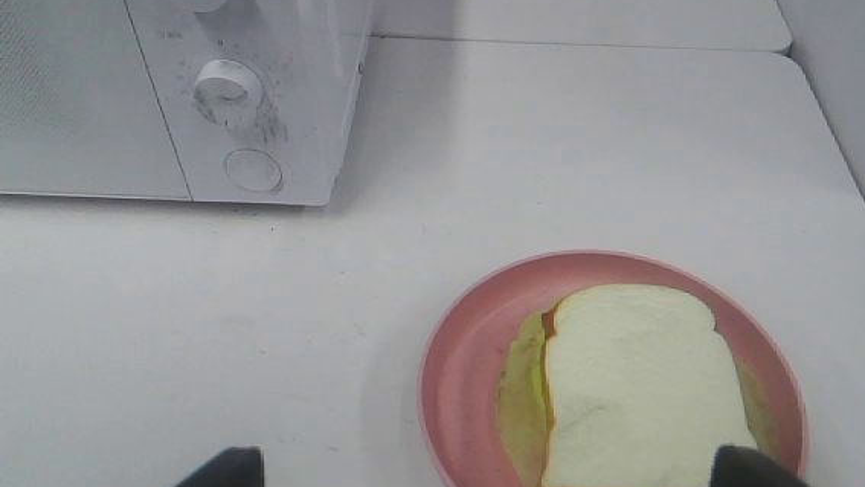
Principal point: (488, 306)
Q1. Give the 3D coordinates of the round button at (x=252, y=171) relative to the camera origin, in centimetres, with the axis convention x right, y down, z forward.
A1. (-15.4, -8.6, 49.8)

